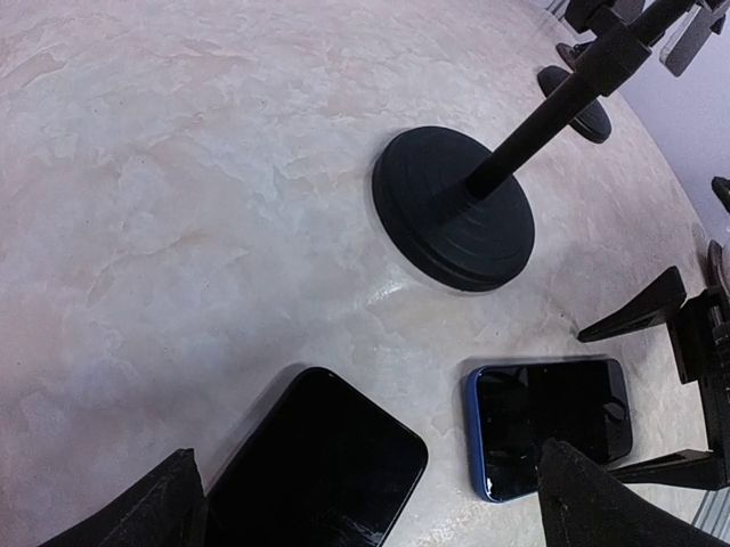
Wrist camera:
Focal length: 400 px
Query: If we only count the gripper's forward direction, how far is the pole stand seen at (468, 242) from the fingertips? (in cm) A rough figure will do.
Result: About 14 cm
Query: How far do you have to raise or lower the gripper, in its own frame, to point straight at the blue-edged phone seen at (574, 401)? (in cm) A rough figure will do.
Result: Down: 8 cm
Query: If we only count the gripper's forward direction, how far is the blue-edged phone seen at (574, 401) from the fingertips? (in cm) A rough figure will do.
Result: About 9 cm
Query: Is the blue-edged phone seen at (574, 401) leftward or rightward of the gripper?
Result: Right
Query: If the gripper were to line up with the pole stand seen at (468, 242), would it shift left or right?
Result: Right
